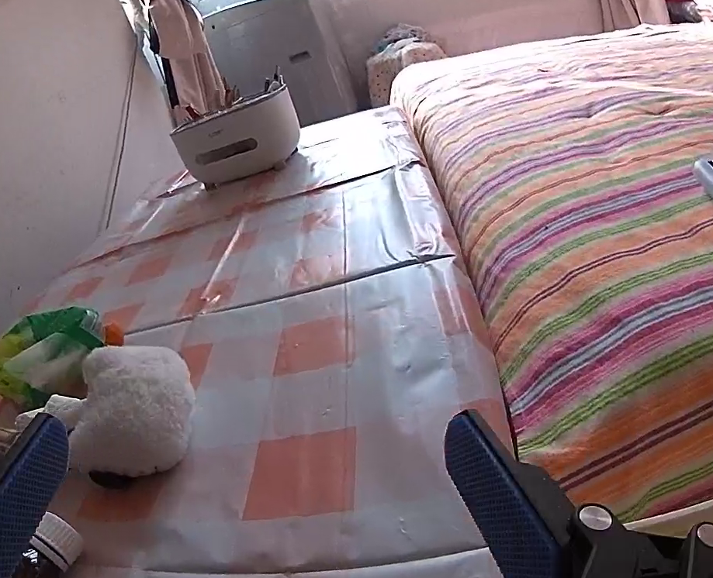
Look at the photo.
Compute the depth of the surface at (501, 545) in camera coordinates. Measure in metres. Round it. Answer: Approximately 0.08 m.
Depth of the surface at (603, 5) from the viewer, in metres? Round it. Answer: Approximately 2.07 m.
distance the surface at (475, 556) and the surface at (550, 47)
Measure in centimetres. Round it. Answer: Approximately 126 cm.
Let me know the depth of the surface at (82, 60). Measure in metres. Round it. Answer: Approximately 1.06 m.
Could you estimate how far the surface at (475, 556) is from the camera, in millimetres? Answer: Approximately 170 mm.
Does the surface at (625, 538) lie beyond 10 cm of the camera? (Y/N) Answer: N.
